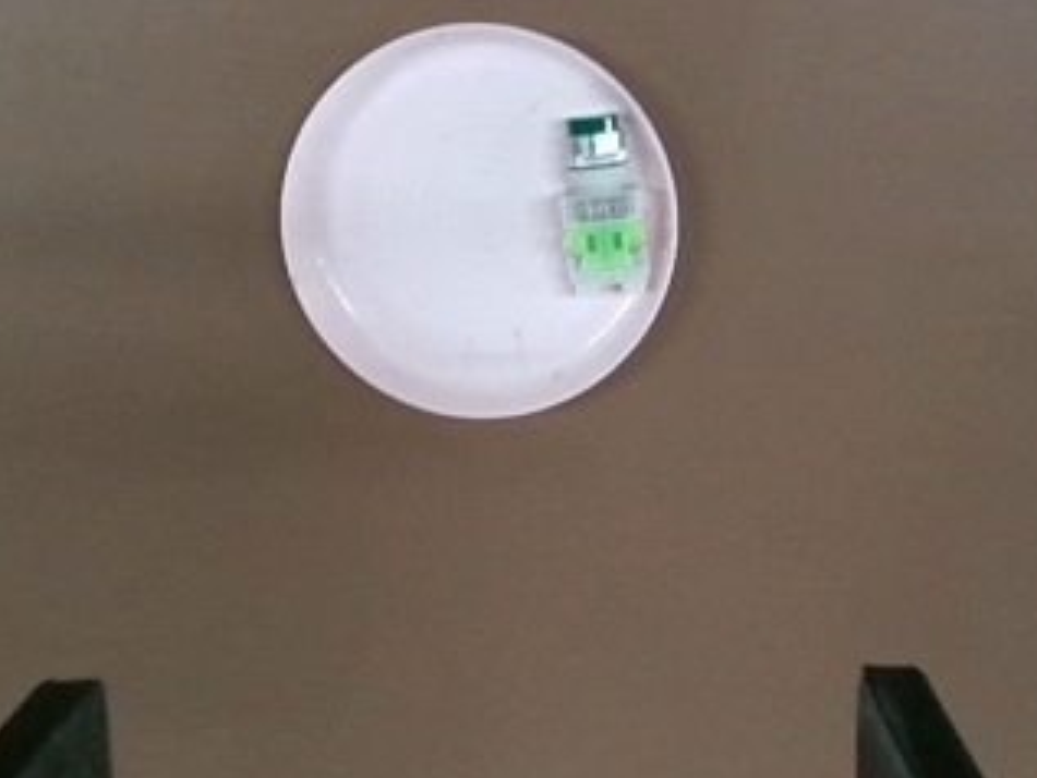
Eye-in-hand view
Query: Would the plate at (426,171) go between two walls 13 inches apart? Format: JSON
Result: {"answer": true}
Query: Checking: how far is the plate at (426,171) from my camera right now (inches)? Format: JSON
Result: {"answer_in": 24}
